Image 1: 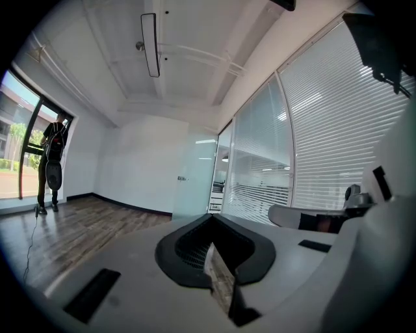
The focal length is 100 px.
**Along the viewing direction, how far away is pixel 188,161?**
about 2.22 meters

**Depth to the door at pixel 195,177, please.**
about 2.29 meters

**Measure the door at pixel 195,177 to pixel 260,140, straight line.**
about 1.67 meters

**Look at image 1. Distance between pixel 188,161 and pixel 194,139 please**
about 0.54 meters

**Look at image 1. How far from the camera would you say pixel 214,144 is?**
about 2.55 meters

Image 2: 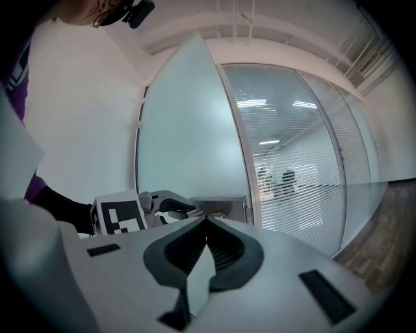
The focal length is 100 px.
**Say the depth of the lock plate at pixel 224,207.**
about 0.20 meters

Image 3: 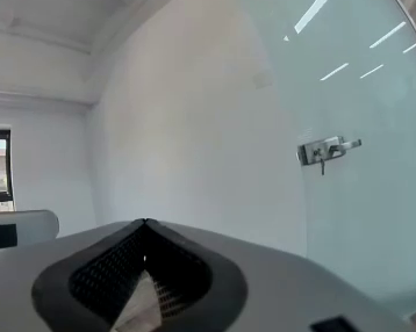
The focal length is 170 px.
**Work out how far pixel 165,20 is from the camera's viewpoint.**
about 1.19 meters

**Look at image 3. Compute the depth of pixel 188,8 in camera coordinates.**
about 1.09 meters

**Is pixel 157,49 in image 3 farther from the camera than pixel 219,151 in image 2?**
yes

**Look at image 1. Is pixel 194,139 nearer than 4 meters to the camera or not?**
yes

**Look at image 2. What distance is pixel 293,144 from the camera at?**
about 0.62 meters

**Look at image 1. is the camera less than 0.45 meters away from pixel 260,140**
no

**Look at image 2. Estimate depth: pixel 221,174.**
about 0.68 meters

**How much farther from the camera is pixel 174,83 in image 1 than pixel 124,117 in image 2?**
1.38 meters

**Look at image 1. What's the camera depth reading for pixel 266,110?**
about 0.94 meters

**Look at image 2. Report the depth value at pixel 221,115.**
about 0.73 meters

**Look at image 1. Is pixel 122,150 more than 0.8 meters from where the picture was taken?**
yes

